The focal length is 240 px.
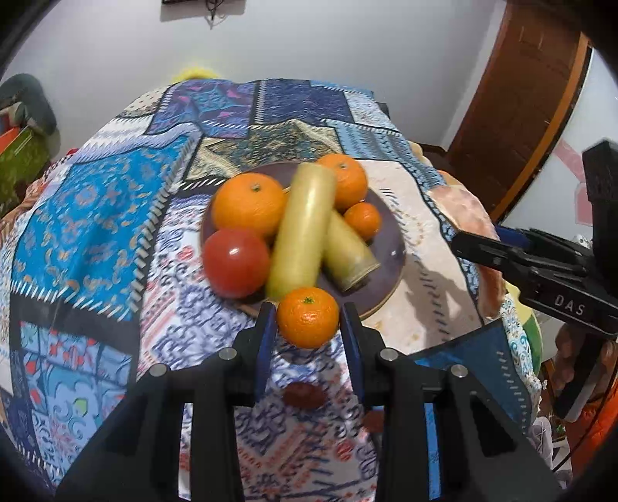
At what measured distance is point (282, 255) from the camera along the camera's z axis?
0.162 m

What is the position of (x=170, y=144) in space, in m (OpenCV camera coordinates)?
(-0.197, -0.148, 0.273)

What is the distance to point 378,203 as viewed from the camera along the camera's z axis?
10.02 inches

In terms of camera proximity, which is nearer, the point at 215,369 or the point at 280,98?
the point at 215,369

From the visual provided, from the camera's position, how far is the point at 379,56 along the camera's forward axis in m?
1.056

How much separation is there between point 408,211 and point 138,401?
319 millimetres

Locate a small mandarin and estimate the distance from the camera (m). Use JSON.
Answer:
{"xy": [363, 220], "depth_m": 0.212}

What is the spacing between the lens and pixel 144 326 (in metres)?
0.143

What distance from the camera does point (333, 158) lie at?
0.230m

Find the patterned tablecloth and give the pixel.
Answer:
(96, 216)

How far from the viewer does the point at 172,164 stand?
0.795 ft

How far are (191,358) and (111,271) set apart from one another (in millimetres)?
116

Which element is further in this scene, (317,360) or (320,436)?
(317,360)

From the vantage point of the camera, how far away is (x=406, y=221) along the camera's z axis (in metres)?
0.278

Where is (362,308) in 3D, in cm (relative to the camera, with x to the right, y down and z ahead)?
(4.1, 4.6, 17.8)

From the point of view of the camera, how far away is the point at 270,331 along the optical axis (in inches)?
3.87

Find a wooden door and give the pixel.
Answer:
(529, 96)

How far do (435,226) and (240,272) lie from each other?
10.02 inches

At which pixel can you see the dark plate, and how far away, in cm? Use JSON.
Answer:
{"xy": [390, 247], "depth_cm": 22.1}

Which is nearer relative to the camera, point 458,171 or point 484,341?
point 484,341

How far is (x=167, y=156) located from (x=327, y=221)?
229 millimetres

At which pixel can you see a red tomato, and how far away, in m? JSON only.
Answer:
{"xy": [235, 263], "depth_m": 0.141}
